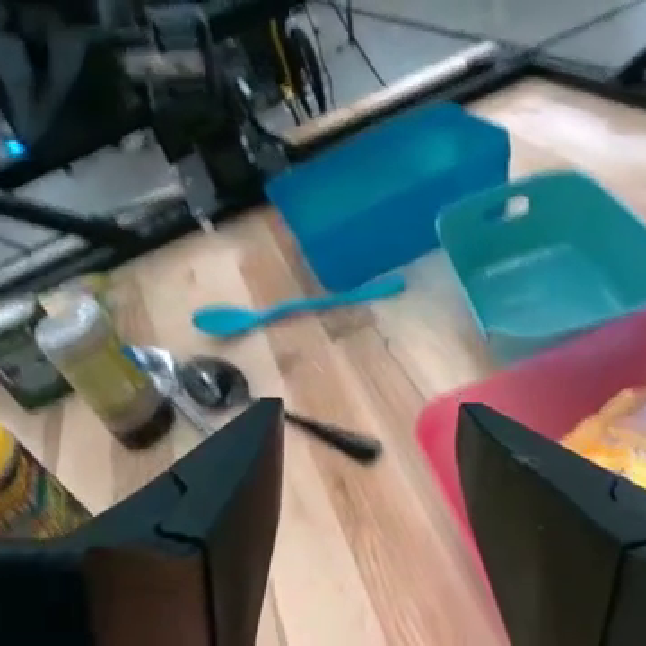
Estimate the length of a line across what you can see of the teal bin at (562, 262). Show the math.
Physical size: about 12.4 cm
Edge pixels: (463, 290), (639, 219)
Apparent size = sqrt((639 - 463)^2 + (290 - 219)^2) = 190 px
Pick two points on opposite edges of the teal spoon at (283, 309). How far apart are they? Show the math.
Physical size: about 17.3 cm
Edge pixels: (193, 325), (402, 290)
Apparent size = sqrt((402 - 193)^2 + (325 - 290)^2) = 212 px
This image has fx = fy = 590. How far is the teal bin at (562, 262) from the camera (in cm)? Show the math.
Depth = focal length * physical size / apparent size = 590 * 12.4 / 190 = 38.5 cm
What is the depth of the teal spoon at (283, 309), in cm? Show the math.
Depth = focal length * physical size / apparent size = 590 * 17.3 / 212 = 48.1 cm
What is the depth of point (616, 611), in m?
0.059
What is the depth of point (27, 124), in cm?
30.0
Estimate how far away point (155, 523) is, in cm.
6.3
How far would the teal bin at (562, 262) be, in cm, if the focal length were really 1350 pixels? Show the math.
Depth = focal length * physical size / apparent size = 1350 * 12.4 / 190 = 88.1 cm
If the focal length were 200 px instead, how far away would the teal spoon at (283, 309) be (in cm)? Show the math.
Depth = focal length * physical size / apparent size = 200 * 17.3 / 212 = 16.3 cm
